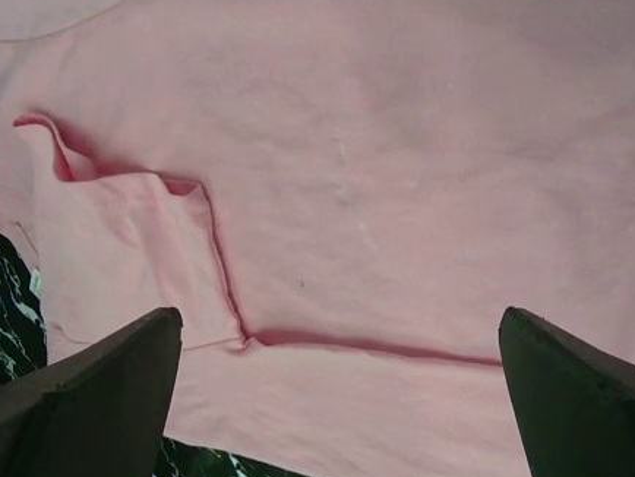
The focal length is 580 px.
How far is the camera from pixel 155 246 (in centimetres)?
37.3

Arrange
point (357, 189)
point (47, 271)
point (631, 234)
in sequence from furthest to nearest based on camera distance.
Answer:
point (47, 271) > point (357, 189) > point (631, 234)

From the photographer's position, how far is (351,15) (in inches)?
10.15

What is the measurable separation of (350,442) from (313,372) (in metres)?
0.055

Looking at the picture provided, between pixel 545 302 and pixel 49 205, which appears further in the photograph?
pixel 49 205

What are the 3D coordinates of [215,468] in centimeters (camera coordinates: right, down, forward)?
(-8.2, 18.7, 46.6)

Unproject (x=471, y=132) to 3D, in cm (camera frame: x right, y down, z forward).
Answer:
(6.8, -4.7, 25.1)

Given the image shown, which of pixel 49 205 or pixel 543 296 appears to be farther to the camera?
pixel 49 205

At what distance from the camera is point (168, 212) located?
14.12 inches

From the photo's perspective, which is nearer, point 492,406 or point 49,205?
point 492,406

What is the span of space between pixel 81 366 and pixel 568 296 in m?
0.221

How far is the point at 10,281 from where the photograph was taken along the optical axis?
1.651 feet

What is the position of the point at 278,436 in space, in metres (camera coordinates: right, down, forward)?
(-0.027, 0.139, 0.401)

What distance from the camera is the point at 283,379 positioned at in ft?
1.228

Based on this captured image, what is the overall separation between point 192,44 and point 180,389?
0.252m

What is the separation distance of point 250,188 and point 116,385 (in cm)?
22.3

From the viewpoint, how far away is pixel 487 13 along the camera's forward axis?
22.9cm

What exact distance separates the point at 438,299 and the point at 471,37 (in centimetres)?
12.9

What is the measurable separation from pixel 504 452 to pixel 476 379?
0.049 meters

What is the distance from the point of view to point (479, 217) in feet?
0.867

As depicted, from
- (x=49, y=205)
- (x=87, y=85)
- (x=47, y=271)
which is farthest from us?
(x=47, y=271)

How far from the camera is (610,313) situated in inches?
9.88

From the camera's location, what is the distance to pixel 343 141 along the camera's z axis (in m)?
0.284
